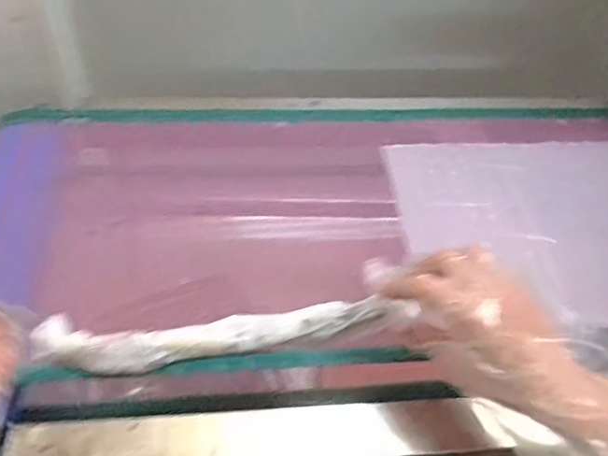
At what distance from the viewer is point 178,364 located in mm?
425

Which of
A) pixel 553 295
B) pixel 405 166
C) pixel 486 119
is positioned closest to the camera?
pixel 553 295

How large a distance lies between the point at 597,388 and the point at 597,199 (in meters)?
0.291

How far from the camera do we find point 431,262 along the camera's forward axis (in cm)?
39.3

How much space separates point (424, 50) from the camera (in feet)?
3.643

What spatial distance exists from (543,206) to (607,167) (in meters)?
0.104

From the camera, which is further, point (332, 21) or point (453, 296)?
point (332, 21)

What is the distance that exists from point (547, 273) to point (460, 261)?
16.9 centimetres

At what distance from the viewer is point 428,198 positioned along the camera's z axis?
0.541 metres

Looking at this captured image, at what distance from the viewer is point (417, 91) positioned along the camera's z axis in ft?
3.792

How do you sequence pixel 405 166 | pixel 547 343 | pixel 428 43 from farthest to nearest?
pixel 428 43 > pixel 405 166 > pixel 547 343

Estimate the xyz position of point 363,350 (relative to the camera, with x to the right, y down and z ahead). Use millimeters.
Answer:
(44, 90, 427)

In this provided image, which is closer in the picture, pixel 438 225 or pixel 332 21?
pixel 438 225

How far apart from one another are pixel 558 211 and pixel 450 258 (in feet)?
0.723

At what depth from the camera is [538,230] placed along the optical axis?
54.3 cm

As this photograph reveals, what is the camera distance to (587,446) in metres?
0.332

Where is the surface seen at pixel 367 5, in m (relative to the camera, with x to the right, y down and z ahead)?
(0.120, -0.421, 1.101)

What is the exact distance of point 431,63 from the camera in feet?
3.645

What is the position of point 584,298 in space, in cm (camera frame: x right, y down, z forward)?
(23.9, 6.0, 50.0)

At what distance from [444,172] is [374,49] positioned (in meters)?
0.672

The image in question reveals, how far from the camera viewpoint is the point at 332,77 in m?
1.181

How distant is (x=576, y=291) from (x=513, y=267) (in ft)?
0.180

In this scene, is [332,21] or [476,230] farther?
[332,21]
